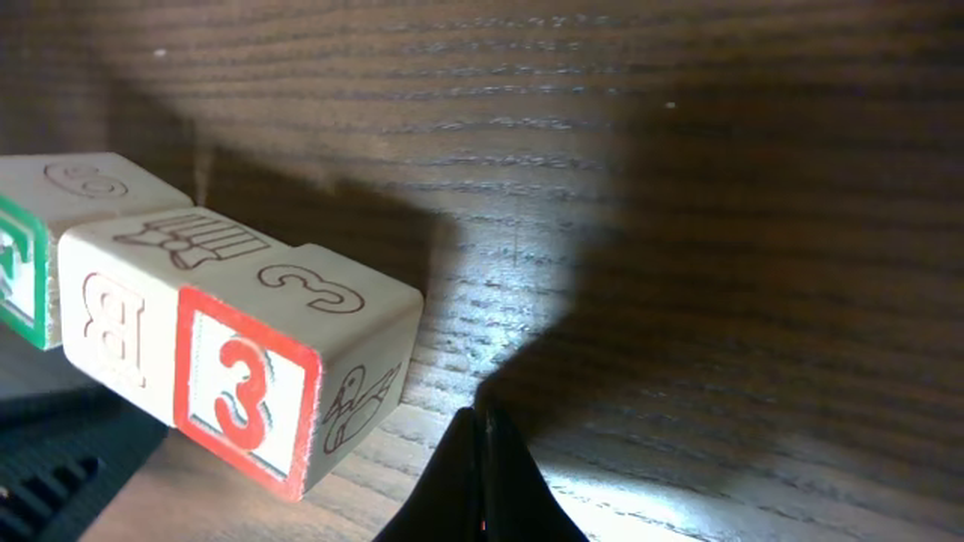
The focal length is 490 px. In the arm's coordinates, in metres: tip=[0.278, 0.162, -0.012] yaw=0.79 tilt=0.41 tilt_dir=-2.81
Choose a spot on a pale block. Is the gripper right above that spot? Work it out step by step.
Pale block: pixel (295, 330)
Where the gripper would land: (482, 438)
Gap right in the image ~ -0.019 m
Gap up in the image ~ 0.030 m
Image right, in the arm's axes = (cos(yaw), sin(yaw)) = (cos(0.79), sin(0.79)) = (0.704, 0.710)
Image up, in the arm's axes = (-sin(yaw), cos(yaw)) = (-0.710, 0.704)
Move = gap right * image right + gap up * image up = -0.019 * (0.704, 0.710) + 0.030 * (-0.710, 0.704) = (-0.035, 0.008) m
Goal = tip + move = (0.278, 0.162) + (-0.035, 0.008) = (0.243, 0.170) m
Distance to move = sqrt((-0.035)**2 + 0.008**2) = 0.036 m
Lined up (within 0.02 m)? 0.036 >= 0.02, so no
